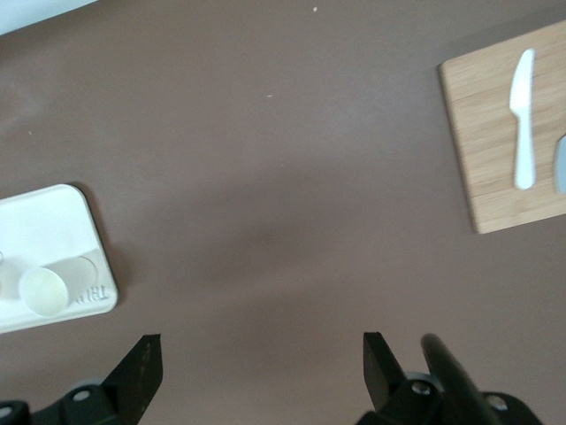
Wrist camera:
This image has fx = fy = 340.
Please tell me the depth of the spot at pixel (x=412, y=188) as seen from the camera. (Unit: metres) Digits only.
Answer: 0.485
Find the lettering-side cup. Give the pixel, then the depth in metres. If it isn't there, say "None".
Answer: (x=44, y=290), 0.493 m
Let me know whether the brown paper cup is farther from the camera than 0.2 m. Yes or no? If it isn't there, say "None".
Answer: None
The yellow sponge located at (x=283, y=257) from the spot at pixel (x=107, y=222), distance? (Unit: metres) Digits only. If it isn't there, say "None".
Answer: None
